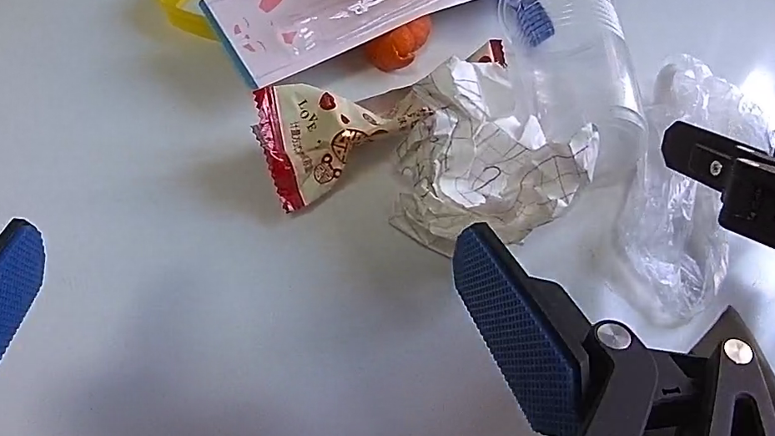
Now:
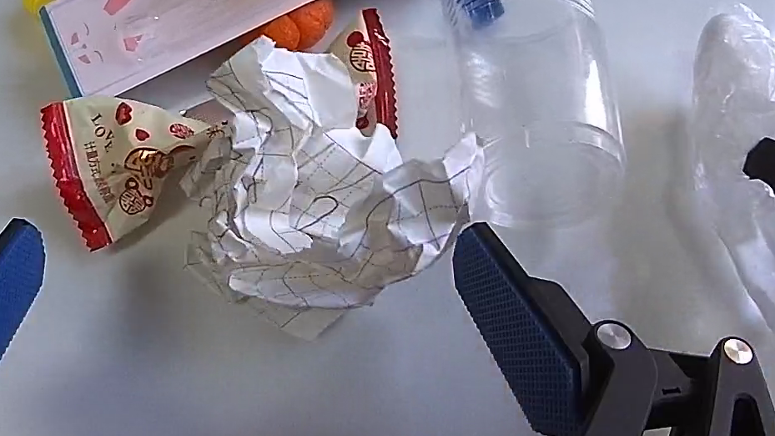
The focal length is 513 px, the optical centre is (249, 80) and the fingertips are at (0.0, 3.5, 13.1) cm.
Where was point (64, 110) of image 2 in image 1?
[274, 94]
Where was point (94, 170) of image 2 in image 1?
[296, 146]
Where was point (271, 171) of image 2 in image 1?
[458, 149]
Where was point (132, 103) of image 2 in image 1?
[332, 93]
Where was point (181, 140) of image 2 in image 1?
[375, 126]
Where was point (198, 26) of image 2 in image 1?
[341, 28]
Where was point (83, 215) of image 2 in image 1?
[286, 182]
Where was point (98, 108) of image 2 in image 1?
[303, 94]
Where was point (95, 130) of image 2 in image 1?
[300, 113]
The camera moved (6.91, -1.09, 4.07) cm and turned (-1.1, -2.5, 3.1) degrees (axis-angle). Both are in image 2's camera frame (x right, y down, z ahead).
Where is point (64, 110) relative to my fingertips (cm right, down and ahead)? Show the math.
In image 1: (274, 94)
Lens distortion: small
With the camera's turn undone = (274, 94) rotated by (1.1, 2.5, -3.1) degrees = (297, 82)
Shift in x = 297 - 64 = 233 px
Pixels from centre = 297 - 249 = 48 px
Depth = (focal length * move right - pixels from centre * move ahead) / shift = (513 * 6.91 - 48 * 4.07) / 233 = (3544.83 - 195.36) / 233 = 3349.47 / 233 = 14.4 cm
Right of the camera: about -5.4 cm
Down from the camera: about 0.9 cm
Offset = (right, down, depth) - fingertips = (-5.4, 0.9, 14.4) - (0.0, 3.5, 13.1) = (-5.4, -2.6, 1.3) cm
Between the fingers? no
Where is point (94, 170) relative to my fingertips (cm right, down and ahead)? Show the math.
In image 1: (296, 146)
Lens distortion: small
With the camera's turn undone = (296, 146) rotated by (1.1, 2.5, -3.1) degrees = (322, 133)
Shift in x = 322 - 94 = 228 px
Pixels from centre = 322 - 249 = 73 px
Depth = (focal length * move right - pixels from centre * move ahead) / shift = (513 * 6.91 - 73 * 4.07) / 228 = (3544.83 - 297.11) / 228 = 3247.72 / 228 = 14.2 cm
Right of the camera: about -4.5 cm
Down from the camera: about 2.6 cm
Offset = (right, down, depth) - fingertips = (-4.5, 2.6, 14.2) - (0.0, 3.5, 13.1) = (-4.5, -0.9, 1.1) cm
Between the fingers? maybe
